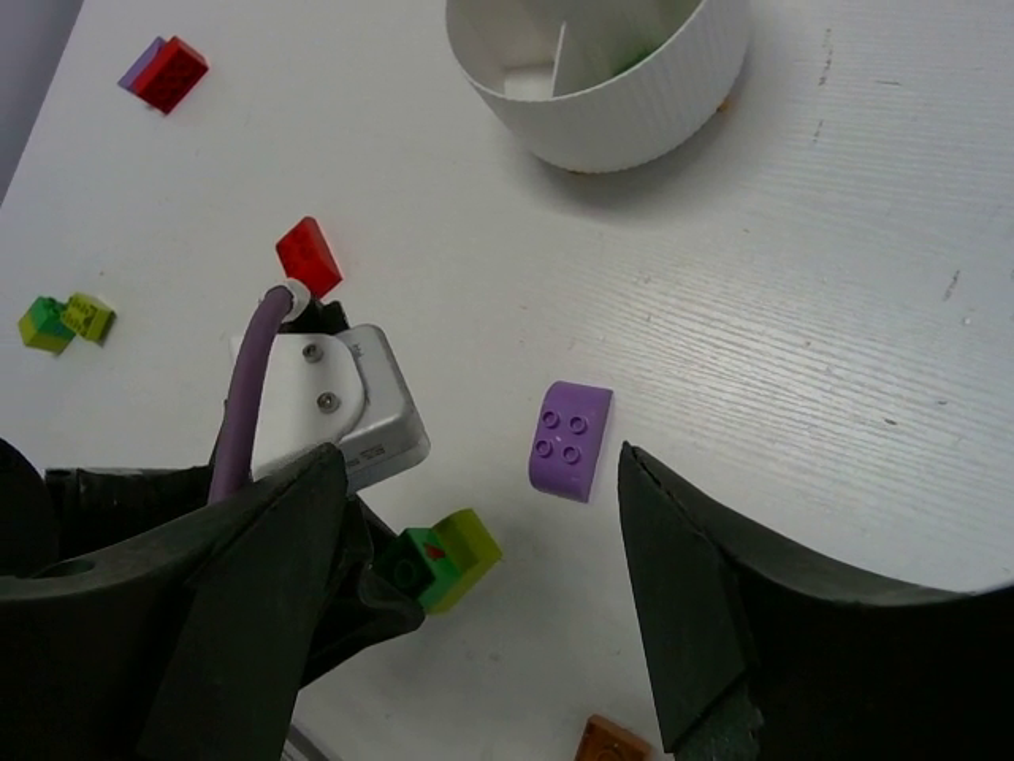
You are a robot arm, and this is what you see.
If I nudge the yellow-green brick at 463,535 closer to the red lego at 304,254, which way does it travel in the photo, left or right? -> Left.
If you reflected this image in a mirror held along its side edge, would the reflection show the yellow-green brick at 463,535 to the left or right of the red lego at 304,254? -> Left.
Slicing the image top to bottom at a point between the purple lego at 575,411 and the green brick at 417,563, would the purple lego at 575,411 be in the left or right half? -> Right.
